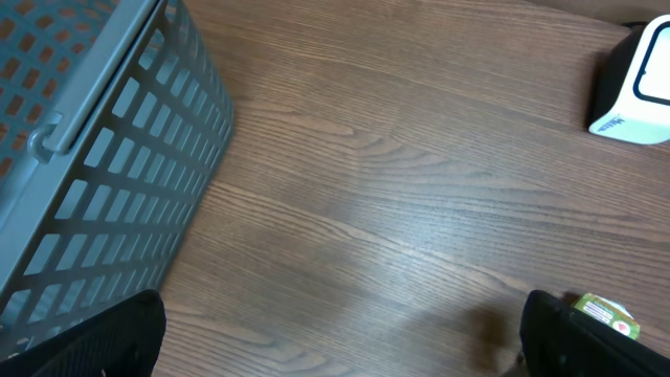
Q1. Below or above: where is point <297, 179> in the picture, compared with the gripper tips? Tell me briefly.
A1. In the picture, point <297, 179> is above the gripper tips.

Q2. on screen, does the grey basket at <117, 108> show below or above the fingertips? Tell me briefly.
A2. In the 2D image, the grey basket at <117, 108> is above the fingertips.

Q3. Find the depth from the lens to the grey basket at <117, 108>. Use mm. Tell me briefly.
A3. 218 millimeters, roughly.

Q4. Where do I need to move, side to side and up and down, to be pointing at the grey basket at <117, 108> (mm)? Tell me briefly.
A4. 141 millimeters left and 23 millimeters up, then it's aligned.

